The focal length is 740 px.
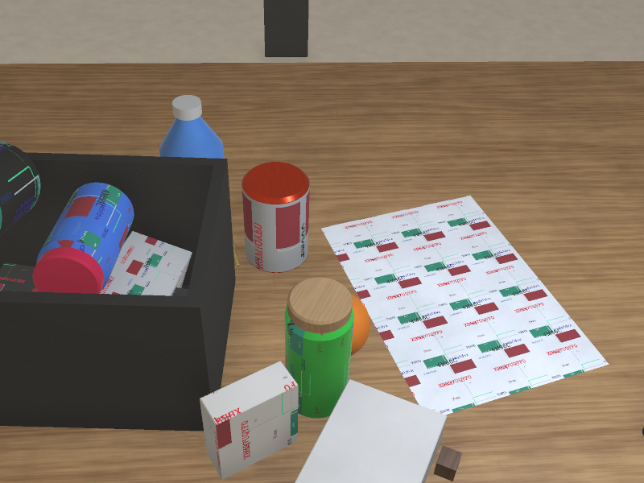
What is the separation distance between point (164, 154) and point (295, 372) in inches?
11.28

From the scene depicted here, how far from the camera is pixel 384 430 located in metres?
0.649

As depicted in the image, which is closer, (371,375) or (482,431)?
(482,431)

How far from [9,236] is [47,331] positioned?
228mm

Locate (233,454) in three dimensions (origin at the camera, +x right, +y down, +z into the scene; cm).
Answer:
(-7.7, 18.4, 63.7)

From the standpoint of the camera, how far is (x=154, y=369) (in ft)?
2.065

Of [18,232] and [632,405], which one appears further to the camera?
[18,232]

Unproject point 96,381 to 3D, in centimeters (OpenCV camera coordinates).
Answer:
(-19.7, 12.2, 64.1)

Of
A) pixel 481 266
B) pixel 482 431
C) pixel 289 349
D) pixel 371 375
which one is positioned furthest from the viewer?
pixel 481 266

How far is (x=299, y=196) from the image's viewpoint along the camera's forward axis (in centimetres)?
78.6

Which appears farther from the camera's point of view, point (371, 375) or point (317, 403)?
point (371, 375)

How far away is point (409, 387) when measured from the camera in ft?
2.409

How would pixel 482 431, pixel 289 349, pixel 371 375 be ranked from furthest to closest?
1. pixel 371 375
2. pixel 482 431
3. pixel 289 349

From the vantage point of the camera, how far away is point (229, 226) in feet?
2.510

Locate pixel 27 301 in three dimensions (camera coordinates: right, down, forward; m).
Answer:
(-0.230, 0.047, 0.576)

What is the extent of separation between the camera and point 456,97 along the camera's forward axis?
1.156m

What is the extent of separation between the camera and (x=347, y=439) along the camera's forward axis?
0.640 metres

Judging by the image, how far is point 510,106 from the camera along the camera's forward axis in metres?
1.139

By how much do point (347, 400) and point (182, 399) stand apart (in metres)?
0.149

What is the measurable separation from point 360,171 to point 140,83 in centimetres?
40.2

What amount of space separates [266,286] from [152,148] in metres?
0.316

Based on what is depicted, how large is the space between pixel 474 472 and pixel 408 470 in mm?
81

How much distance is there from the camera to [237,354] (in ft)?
2.491
